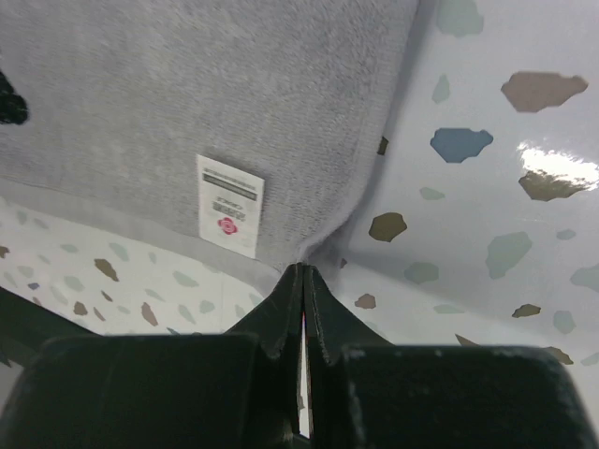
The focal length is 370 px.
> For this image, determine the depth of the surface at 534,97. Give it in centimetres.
Depth: 10.8 centimetres.
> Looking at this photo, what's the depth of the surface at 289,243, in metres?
About 0.167 metres from the camera.
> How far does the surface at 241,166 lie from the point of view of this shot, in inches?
6.1 inches or so.
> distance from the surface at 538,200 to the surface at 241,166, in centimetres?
About 11.1 centimetres, straight-line.
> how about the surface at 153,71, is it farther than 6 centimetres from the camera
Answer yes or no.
yes
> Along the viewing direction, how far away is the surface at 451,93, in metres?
About 0.116 metres.
